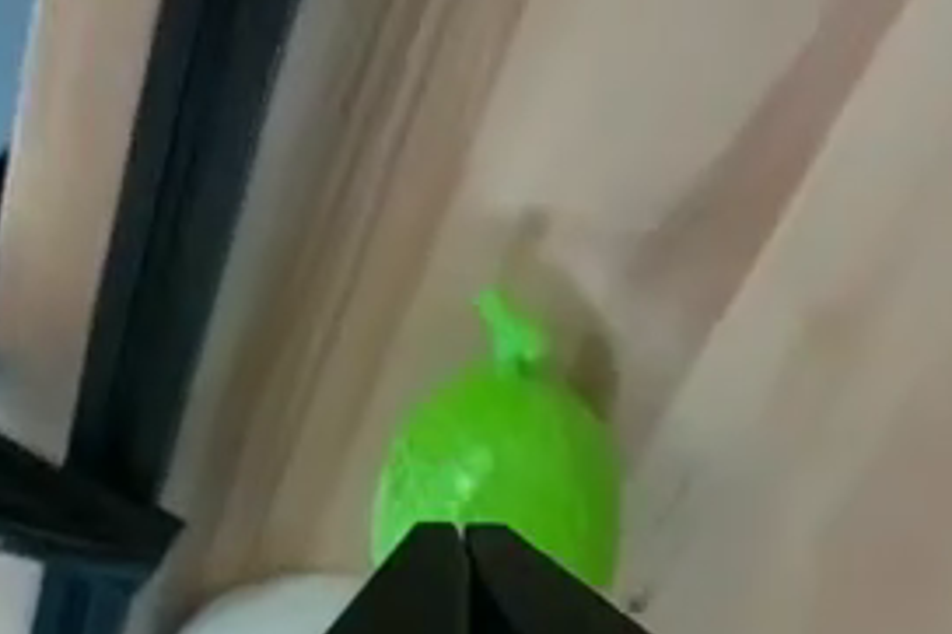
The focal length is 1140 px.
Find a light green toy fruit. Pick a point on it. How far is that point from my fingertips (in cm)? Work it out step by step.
Where the fingertips would meet: pixel (481, 583), depth ≈ 11.0 cm
Light green toy fruit: pixel (502, 450), depth ≈ 20.9 cm
Ahead = object depth − fingertip depth = 20.9 − 11.0 = 9.9 cm
Right of the fingertips ≈ 1.3 cm
Down from the fingertips ≈ -0.7 cm
Distance = √(ahead² + right² + down²) = √(9.9² + 1.3² + (-0.7)²) = 10.0 cm
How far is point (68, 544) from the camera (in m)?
0.227
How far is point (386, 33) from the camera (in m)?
0.196
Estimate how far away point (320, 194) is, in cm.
21.4
